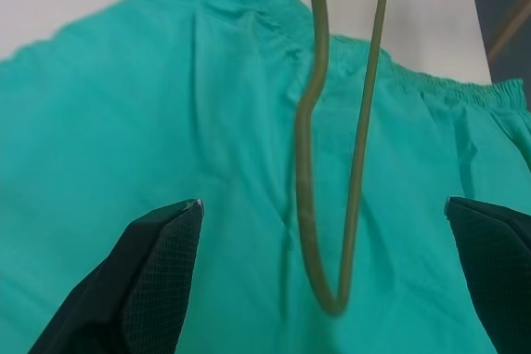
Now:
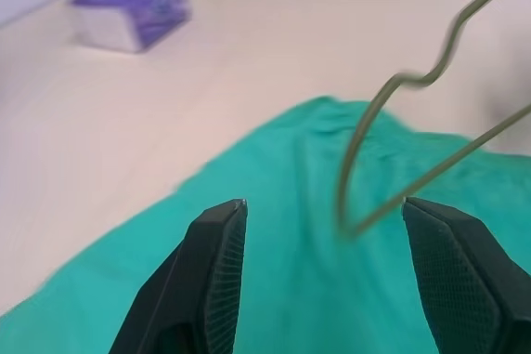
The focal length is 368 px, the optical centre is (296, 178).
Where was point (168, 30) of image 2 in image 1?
out of view
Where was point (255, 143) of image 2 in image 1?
[137, 11]
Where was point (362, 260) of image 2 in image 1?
[257, 157]
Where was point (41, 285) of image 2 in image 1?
out of view
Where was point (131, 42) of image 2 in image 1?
out of view
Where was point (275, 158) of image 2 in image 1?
[162, 32]
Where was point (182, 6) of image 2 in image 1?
out of view
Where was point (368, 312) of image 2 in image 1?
[258, 211]
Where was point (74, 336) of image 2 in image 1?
out of view
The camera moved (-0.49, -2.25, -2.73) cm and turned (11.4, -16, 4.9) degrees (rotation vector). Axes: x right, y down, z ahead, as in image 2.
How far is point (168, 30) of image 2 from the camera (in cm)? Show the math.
In image 1: out of view, so can't triangulate
Depth by eye ~ 47.8 cm
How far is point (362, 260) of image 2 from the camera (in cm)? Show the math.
In image 1: (257, 157)
Lens distortion: small
Corrected for the turn = (257, 157) rotated by (-11.4, 16, -4.9) degrees = (362, 230)
Shift in y = 230 - 260 = -30 px
Pixels from centre = 230 - 178 = 52 px
Depth = (focal length * move down - pixels from centre * move ahead) / shift = (368 * (-2.25) - 52 * (-2.73)) / (-30) = (-828 - (-141.96)) / (-30) = -686.04 / (-30) = 22.9 cm
